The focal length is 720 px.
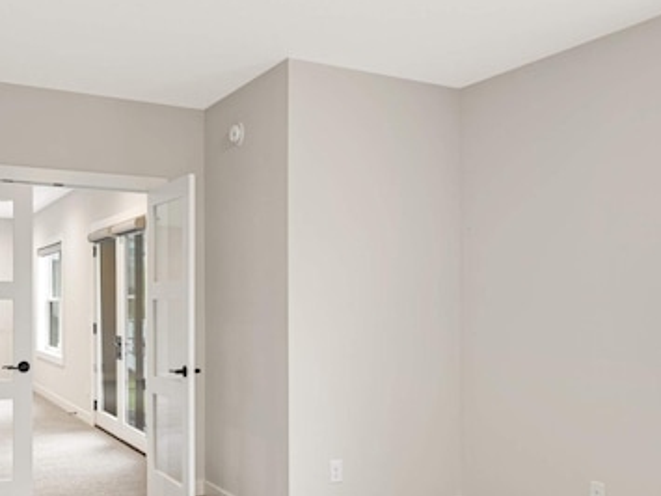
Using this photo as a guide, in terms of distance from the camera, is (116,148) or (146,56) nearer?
(146,56)

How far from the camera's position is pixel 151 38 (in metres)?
3.59

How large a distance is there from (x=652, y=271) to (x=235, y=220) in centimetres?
230

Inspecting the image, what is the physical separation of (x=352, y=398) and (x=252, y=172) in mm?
1431

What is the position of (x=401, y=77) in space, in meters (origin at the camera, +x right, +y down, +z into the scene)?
(0.41, -0.99, 4.32)

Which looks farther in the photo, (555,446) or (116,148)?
(116,148)

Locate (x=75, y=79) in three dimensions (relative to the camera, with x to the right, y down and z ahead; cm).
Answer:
(-149, -98, 420)

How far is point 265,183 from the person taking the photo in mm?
4100

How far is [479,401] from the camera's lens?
14.2ft

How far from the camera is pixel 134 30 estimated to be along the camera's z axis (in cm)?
349

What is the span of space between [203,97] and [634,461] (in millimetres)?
3208

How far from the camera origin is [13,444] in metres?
4.14

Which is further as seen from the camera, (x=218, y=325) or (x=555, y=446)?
(x=218, y=325)

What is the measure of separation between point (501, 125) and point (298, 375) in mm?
1848

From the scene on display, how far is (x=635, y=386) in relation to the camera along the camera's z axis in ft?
11.3

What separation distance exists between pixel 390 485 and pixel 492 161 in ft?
6.49

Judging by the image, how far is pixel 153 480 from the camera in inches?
174

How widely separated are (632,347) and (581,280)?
0.43 m

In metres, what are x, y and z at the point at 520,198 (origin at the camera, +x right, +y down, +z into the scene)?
(1.05, -0.27, 4.11)

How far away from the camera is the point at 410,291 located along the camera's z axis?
429 cm

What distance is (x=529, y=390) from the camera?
4.00 meters
